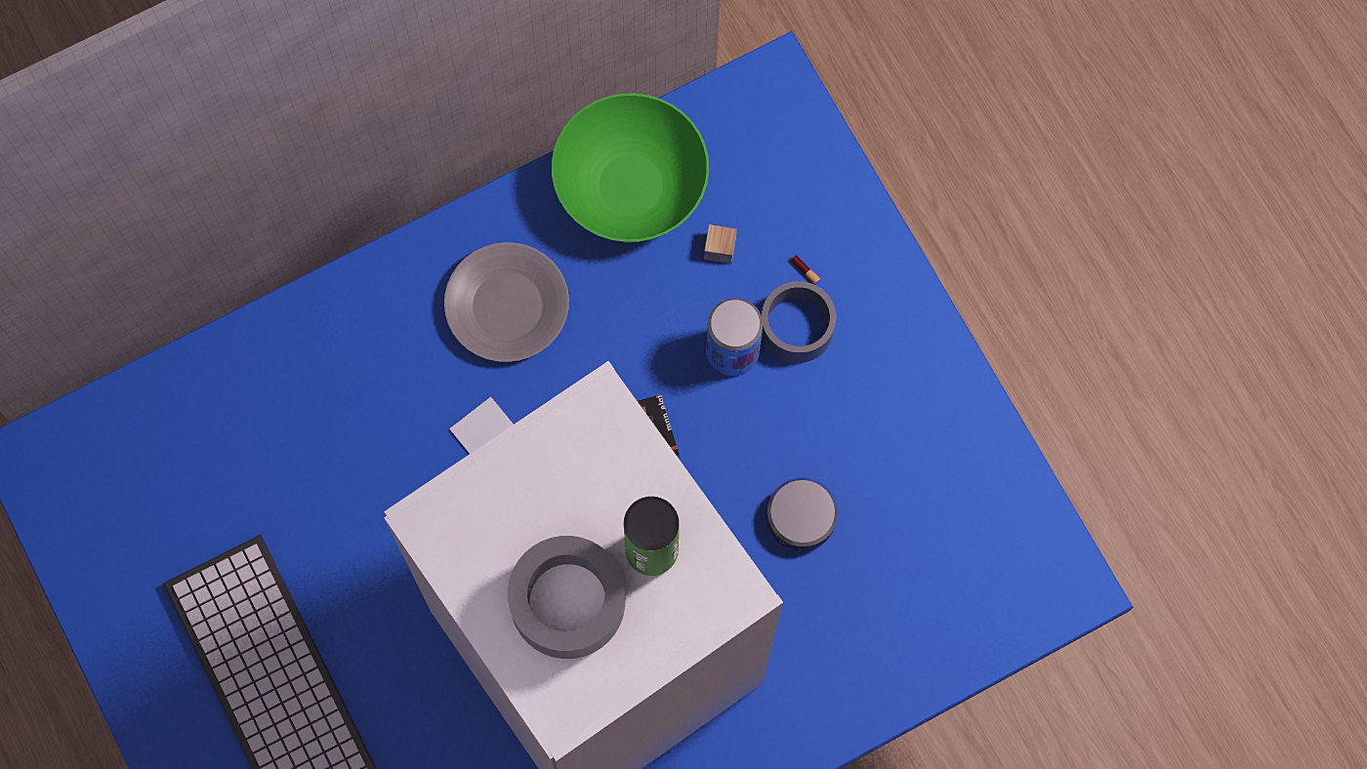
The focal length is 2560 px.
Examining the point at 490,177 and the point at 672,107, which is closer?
the point at 672,107

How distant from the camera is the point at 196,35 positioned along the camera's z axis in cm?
292.3

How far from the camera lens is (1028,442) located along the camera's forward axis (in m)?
3.15

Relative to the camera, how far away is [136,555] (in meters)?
3.10

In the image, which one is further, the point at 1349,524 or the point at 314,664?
the point at 1349,524

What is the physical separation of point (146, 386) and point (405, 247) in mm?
363

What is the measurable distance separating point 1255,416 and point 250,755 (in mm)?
1688

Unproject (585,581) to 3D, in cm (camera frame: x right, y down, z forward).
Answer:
(-9.8, 19.6, 255.4)

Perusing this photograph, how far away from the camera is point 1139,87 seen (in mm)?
4051

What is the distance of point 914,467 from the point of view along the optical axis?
3140mm

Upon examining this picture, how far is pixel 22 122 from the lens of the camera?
2.90m

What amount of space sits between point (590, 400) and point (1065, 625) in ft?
2.59

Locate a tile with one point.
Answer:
[480,425]

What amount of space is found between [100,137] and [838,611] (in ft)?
3.43

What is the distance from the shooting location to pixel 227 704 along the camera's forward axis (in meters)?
3.04

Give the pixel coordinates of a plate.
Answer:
(506, 302)

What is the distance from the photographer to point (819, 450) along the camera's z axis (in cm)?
314.5

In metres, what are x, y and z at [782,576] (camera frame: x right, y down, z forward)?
(0.120, 0.232, 3.103)
